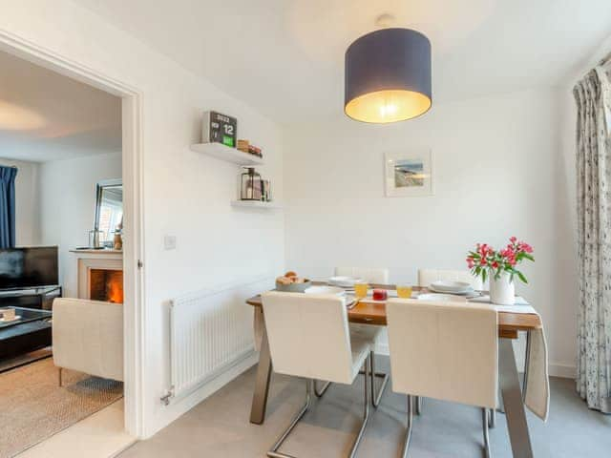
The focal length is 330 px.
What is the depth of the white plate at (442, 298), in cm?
200.2
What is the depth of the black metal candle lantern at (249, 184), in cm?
287.9
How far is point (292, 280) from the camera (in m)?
2.172
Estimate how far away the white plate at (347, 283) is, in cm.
247.9
